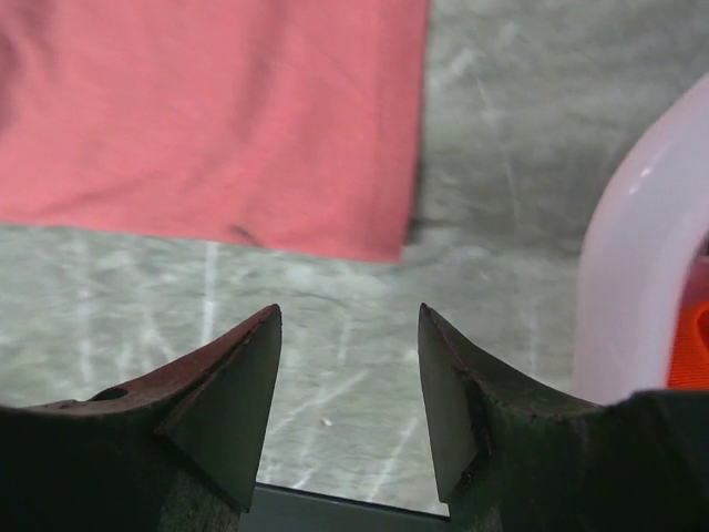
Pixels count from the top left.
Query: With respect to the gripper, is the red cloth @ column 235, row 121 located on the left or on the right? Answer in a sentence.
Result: Relative to my fingers, the red cloth @ column 235, row 121 is on my left.
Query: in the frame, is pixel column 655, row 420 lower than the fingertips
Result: Yes.
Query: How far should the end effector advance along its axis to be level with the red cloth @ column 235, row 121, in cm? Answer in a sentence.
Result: Measured along the approach axis, the fingertips are short of the red cloth @ column 235, row 121 by 8cm.
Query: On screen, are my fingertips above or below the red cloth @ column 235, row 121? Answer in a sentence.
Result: The fingertips appear below the red cloth @ column 235, row 121 in the photo.
